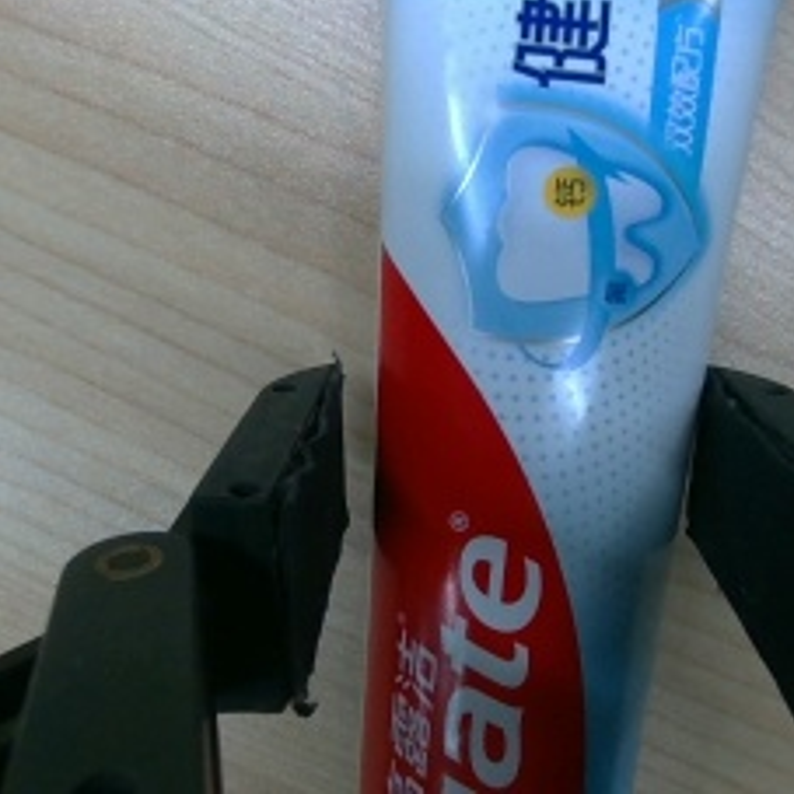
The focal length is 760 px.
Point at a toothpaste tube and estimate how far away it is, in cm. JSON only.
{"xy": [536, 390], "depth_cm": 8.7}
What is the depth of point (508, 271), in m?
0.085
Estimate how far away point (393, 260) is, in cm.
9.2
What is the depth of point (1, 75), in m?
0.107
